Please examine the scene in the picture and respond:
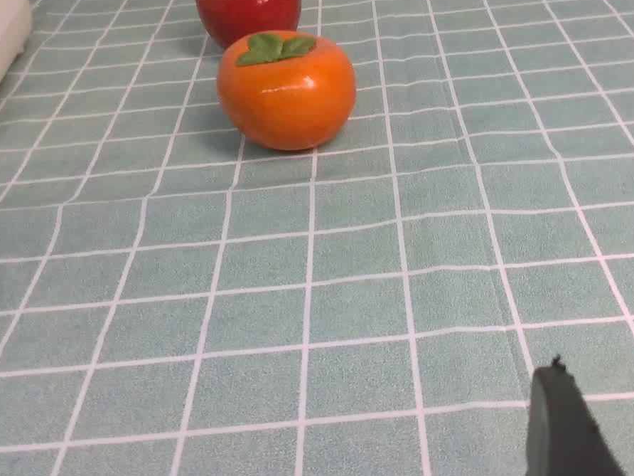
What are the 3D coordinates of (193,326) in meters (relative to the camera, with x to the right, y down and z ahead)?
(-0.058, 0.042, 0.311)

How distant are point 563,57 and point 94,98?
1.150 ft

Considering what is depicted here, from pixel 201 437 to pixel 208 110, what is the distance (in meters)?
0.275

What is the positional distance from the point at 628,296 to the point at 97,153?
1.130 feet

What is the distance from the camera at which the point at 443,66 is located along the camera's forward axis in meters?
0.470

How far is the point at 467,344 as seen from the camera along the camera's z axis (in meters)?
0.267

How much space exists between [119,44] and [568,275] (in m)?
0.463

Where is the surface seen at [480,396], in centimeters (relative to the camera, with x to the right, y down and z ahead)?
(6.4, 6.2, 24.6)

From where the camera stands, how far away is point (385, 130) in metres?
0.414

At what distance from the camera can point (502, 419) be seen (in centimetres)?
23.6

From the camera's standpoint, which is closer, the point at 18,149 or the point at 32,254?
the point at 32,254

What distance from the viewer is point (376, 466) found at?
0.233 m

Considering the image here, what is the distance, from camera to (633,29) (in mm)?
455

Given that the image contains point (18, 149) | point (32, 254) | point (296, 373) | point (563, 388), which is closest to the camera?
point (563, 388)

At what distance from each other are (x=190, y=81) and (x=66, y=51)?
0.159 metres

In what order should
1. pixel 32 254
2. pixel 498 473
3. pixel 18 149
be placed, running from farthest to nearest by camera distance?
pixel 18 149
pixel 32 254
pixel 498 473

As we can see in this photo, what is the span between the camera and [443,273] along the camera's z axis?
11.93 inches

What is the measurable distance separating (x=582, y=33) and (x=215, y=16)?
272 mm

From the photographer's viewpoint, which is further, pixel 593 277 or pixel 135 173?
pixel 135 173

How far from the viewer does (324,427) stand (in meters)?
0.251

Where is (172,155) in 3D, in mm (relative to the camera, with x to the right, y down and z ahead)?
(-94, -54, 435)

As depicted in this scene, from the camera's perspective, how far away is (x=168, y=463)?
0.835 feet

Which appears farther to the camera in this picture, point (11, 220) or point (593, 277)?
point (11, 220)
